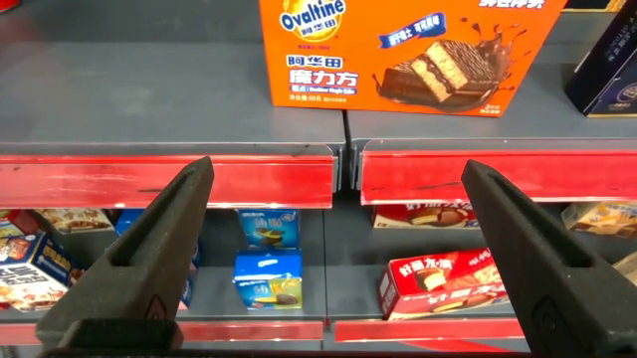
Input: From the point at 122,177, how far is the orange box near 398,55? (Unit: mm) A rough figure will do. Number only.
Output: 207
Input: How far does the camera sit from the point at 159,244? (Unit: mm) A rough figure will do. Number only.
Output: 82
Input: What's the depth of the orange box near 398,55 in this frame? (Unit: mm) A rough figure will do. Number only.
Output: 210
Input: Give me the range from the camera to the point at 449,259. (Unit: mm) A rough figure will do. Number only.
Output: 485
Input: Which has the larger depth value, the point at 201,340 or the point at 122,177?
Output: point at 201,340
